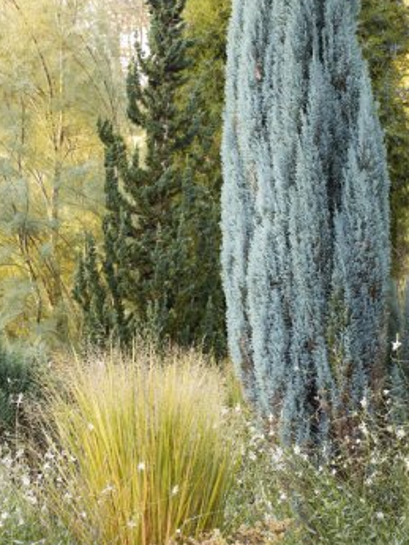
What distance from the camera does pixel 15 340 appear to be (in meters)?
10.8

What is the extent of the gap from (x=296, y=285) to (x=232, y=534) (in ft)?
5.79

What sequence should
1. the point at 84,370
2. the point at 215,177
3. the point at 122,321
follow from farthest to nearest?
the point at 215,177 > the point at 122,321 > the point at 84,370

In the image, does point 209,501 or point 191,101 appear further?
point 191,101

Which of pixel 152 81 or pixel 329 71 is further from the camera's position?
pixel 152 81

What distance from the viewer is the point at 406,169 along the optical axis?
10826 mm

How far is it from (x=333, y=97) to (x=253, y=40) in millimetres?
664

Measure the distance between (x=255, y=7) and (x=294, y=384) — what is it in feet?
7.71

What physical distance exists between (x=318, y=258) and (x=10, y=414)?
2433 mm

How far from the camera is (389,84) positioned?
34.2 feet

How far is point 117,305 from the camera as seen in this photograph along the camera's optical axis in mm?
8431

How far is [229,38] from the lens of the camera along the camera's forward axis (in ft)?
22.8

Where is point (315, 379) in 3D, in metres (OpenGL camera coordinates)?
(0.65, -0.63, -6.40)

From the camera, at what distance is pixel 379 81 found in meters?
10.4

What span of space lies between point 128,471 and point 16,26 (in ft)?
22.3

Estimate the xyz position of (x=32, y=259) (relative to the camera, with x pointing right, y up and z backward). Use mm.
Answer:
(-1697, 126, -10552)

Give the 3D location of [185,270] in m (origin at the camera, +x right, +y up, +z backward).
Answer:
(-0.15, 0.01, -8.45)

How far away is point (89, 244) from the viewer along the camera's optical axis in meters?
8.32

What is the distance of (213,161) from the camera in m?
9.98

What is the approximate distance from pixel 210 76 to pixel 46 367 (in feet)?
13.4

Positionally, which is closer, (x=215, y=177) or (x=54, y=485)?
(x=54, y=485)

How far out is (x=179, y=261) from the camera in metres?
8.33

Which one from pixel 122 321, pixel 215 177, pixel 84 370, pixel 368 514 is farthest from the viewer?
pixel 215 177
